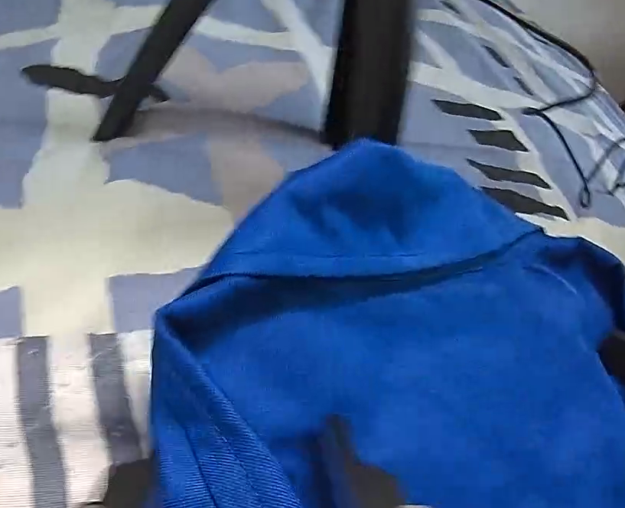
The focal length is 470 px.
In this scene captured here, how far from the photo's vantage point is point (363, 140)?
14.6 cm

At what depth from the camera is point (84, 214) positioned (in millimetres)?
144

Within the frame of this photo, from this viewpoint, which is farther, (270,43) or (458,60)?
(458,60)

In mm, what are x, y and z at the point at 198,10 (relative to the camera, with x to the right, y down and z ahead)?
(-41, -97, 164)

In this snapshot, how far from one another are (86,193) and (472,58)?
34.7 cm

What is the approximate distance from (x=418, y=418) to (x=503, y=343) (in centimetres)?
5.1

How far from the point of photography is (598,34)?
143.3 centimetres

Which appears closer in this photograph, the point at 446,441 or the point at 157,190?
the point at 446,441

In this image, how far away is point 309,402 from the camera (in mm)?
115

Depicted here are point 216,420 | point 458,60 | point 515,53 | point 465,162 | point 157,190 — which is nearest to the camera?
point 216,420

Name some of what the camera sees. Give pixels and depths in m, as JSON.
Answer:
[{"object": "jacket", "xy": [400, 361], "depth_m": 0.139}]

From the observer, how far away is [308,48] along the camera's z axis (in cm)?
27.2

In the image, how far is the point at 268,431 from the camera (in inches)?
4.10

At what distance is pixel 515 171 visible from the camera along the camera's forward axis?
0.881 feet

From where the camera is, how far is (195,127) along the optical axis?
19.0cm

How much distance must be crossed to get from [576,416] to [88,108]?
0.780 ft

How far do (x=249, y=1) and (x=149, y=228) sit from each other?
22.6 centimetres

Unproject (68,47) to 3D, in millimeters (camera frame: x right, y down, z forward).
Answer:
(-124, -115, 209)
